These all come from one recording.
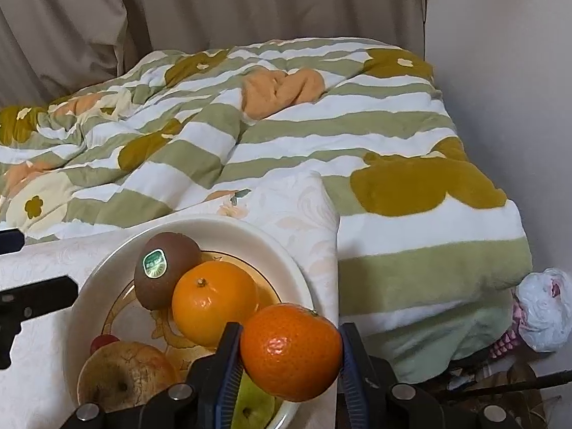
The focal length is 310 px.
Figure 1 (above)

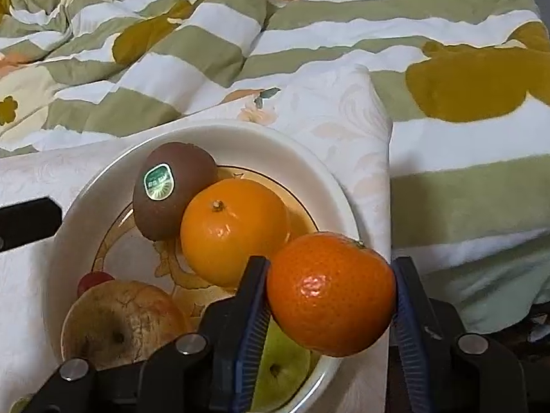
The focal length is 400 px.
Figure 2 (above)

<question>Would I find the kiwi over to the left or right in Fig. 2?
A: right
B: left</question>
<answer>B</answer>
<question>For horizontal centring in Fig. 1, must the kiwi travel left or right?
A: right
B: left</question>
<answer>A</answer>
